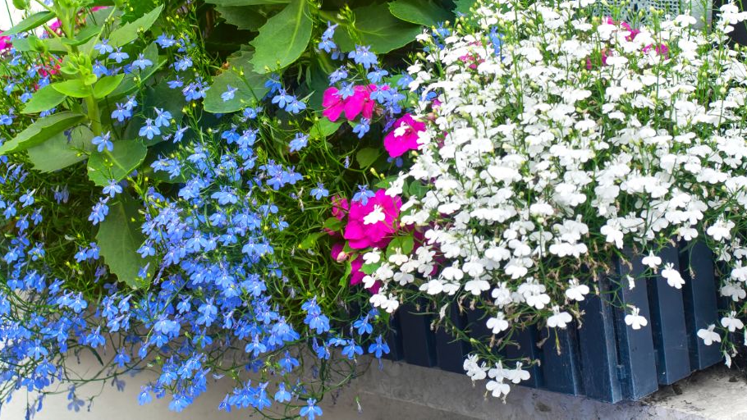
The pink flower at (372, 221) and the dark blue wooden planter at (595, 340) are 5.9 inches apart.
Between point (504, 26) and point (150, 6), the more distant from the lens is point (150, 6).
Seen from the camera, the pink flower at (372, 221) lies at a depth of 34.1 inches.
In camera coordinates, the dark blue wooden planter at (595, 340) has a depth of 33.7 inches.
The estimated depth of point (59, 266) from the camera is 42.1 inches.
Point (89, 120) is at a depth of 39.8 inches.
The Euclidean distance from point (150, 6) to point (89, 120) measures 4.0 inches.
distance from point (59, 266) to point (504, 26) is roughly 15.6 inches
